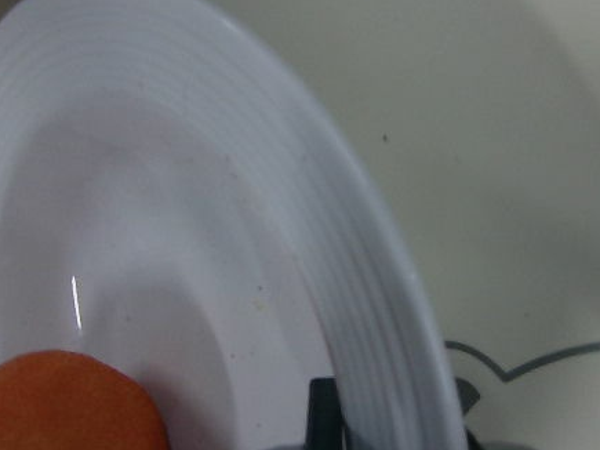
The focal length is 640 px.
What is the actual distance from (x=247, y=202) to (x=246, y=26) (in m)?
0.056

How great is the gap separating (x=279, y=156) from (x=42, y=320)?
0.142 meters

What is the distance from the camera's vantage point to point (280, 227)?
130 millimetres

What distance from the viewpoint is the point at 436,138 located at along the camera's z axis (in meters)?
0.168

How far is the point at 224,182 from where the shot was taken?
185 mm

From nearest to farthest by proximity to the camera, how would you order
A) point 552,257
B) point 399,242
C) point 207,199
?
point 399,242 → point 552,257 → point 207,199

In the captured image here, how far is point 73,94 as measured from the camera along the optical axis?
183mm

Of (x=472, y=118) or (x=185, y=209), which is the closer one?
(x=472, y=118)

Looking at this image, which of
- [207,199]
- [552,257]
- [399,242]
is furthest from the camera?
[207,199]

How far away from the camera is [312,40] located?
0.184 metres

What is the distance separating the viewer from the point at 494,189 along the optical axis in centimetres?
16.2

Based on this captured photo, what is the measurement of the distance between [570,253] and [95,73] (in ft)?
0.430

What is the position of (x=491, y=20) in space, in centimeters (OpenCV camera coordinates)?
(4.8, -5.1, 15.7)

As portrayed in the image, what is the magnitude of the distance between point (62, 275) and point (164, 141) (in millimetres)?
77

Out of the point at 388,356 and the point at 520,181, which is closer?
the point at 388,356

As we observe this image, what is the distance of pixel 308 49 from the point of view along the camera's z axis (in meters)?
0.185

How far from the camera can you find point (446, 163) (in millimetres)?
168

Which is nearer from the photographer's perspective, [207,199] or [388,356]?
[388,356]

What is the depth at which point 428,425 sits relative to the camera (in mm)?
118

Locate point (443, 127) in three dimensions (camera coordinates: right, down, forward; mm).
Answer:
(38, -26, 167)

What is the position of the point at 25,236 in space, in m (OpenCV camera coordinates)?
(-0.093, 0.004, 0.223)

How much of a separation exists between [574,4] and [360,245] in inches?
3.24

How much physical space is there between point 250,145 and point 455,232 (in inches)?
2.60
